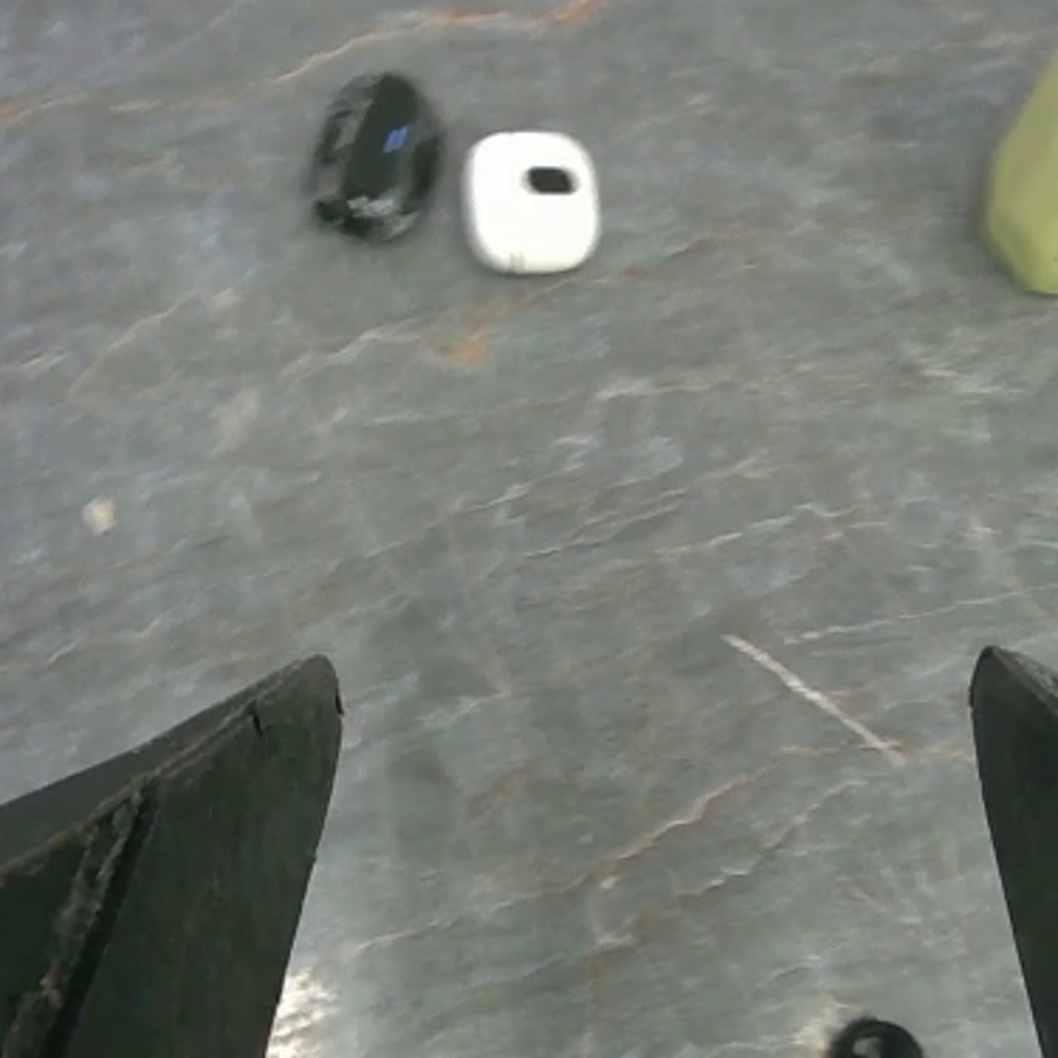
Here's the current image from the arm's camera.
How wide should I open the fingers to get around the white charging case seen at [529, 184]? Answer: The white charging case seen at [529, 184]: about 1.8 inches.
